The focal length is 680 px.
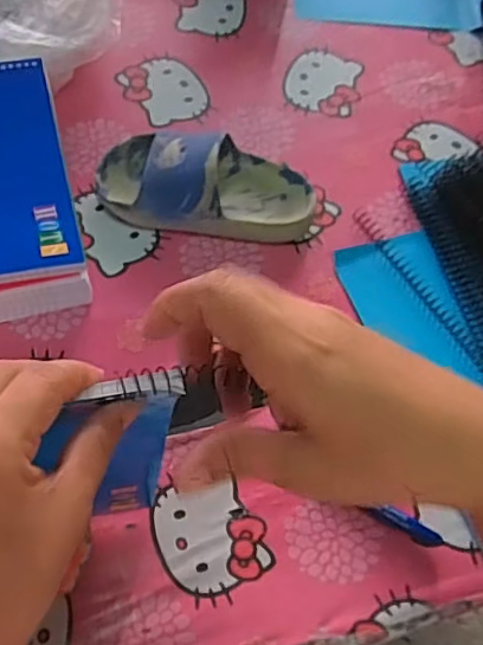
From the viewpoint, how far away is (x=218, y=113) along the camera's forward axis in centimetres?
64.6

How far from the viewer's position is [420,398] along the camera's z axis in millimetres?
247

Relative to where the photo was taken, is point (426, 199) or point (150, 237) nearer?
point (150, 237)

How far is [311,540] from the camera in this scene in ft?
1.535

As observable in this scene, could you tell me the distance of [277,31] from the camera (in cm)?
71.4

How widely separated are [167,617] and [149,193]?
0.318 m

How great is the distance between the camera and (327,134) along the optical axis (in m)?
0.654

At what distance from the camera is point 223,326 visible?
24.7 centimetres

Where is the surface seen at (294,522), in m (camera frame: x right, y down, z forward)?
(0.035, 0.139, 0.470)

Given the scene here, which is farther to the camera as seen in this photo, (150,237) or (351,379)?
(150,237)

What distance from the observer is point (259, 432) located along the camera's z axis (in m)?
0.260

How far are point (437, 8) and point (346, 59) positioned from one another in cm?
13.9

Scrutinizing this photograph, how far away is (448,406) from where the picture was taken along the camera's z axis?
0.249 meters

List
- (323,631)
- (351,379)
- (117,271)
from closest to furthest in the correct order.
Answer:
1. (351,379)
2. (323,631)
3. (117,271)

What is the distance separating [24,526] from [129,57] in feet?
1.783

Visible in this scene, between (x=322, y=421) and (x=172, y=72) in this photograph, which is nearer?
(x=322, y=421)

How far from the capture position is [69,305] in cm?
51.0

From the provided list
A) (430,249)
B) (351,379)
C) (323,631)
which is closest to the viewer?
(351,379)

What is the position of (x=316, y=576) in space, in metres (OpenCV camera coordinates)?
(0.049, 0.171, 0.456)

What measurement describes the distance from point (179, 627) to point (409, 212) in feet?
1.302

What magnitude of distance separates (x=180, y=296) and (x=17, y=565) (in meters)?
0.113

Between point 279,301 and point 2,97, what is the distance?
38.9 centimetres

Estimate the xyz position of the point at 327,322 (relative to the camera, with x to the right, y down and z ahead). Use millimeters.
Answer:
(30, 1, 255)
